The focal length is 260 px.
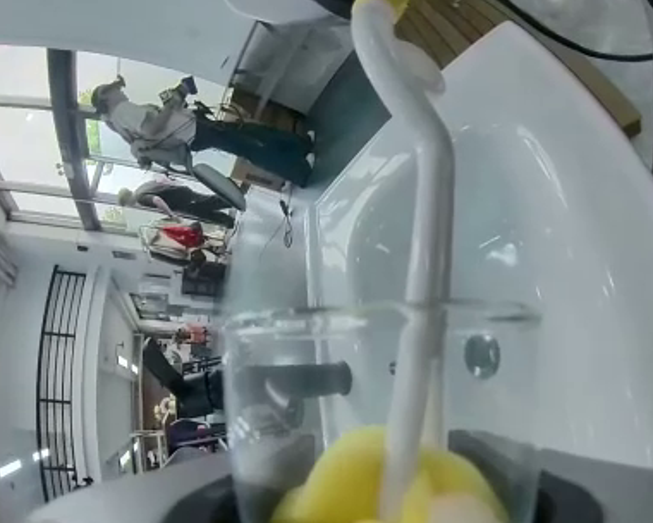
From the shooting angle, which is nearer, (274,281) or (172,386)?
(172,386)

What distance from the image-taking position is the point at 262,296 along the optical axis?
248.5 centimetres

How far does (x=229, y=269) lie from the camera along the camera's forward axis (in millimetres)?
4339

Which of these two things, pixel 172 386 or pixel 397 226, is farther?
pixel 397 226

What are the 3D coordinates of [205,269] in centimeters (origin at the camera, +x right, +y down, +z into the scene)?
(-227.0, 9.8, 482.0)

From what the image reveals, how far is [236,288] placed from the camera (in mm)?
3623

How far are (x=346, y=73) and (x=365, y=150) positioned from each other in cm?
209.7

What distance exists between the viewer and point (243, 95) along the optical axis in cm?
214.7

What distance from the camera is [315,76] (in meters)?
2.14

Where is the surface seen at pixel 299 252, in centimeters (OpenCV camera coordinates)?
(-19.0, -6.8, 188.2)

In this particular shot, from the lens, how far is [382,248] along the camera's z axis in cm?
31.2

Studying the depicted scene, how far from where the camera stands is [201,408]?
0.21 metres

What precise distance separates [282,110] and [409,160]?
2459mm

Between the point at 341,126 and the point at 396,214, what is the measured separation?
5.630 ft

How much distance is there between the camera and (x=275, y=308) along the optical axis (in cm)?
211.1

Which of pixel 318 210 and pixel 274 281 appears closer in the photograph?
pixel 318 210

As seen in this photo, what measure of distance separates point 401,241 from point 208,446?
183.1 centimetres
